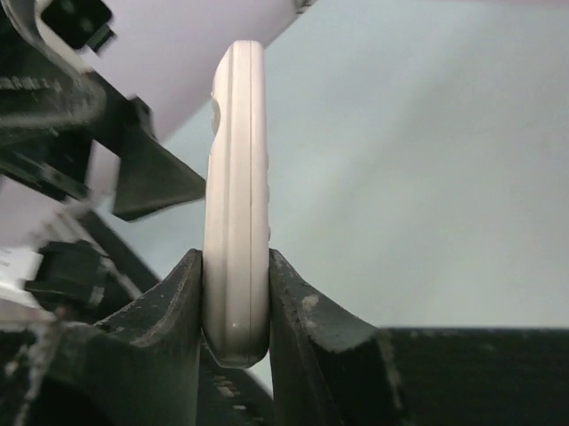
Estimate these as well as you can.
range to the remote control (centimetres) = 13.6
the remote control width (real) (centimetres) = 2.1
